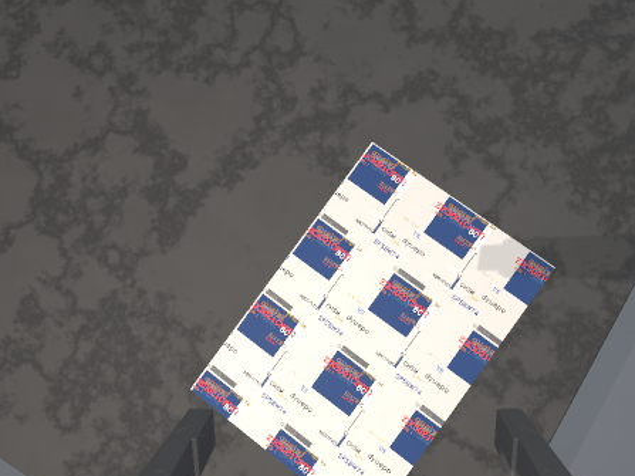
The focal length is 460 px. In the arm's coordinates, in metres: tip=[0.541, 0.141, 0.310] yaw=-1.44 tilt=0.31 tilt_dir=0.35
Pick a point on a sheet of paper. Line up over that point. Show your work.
Sheet of paper: pixel (371, 333)
Where the gripper would land: (373, 348)
Error right in the image ≈ -0.002 m
Error up in the image ≈ 0.014 m
Image right, in the arm's axes = (cos(yaw), sin(yaw)) = (cos(-1.44), sin(-1.44)) = (0.130, -0.991)
Image up, in the arm's axes = (-sin(yaw), cos(yaw)) = (0.991, 0.130)
Move = error right × image right + error up × image up = -0.002 × (0.130, -0.991) + 0.014 × (0.991, 0.130) = (0.014, 0.004) m
New position = tip + move = (0.541, 0.141) + (0.014, 0.004) = (0.555, 0.145) m
Length of the move = √(0.014² + 0.004²) = 0.015 m
Lined up already (within 0.02 m)? 0.015 < 0.02, so yes
